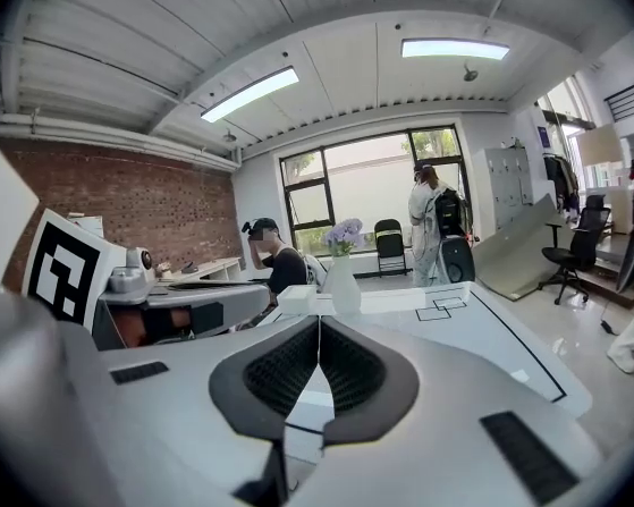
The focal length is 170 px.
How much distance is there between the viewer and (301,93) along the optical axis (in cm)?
171.3

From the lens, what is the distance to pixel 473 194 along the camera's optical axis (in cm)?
223.9

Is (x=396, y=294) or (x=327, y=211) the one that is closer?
(x=396, y=294)

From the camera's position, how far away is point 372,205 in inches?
117.22

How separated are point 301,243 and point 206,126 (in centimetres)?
271.7

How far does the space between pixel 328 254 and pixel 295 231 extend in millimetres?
828

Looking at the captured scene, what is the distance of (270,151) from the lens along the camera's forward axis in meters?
3.003

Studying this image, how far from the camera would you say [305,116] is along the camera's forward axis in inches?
89.86

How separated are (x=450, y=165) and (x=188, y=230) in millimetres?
4722

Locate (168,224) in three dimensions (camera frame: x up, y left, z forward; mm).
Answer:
(382, 2224, 2080)

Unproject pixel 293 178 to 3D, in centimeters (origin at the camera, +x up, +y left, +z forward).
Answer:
(152.3, 49.6, 327.7)

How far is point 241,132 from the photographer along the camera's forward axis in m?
2.382

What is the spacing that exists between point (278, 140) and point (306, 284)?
9.452 feet

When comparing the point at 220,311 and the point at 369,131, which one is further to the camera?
the point at 369,131

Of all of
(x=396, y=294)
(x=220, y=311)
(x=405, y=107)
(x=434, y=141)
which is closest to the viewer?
(x=220, y=311)

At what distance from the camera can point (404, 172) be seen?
266.8cm

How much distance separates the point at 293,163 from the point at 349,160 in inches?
45.74

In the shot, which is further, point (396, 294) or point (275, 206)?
point (275, 206)

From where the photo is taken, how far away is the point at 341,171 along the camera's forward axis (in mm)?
2992

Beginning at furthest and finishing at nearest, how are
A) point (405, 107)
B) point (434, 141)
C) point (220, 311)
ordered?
point (434, 141)
point (405, 107)
point (220, 311)

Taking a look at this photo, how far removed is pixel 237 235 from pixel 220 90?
8.876ft

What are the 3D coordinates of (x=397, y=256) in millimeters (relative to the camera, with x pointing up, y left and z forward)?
(-75, -1338, 2701)

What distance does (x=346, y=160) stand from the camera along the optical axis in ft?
9.589
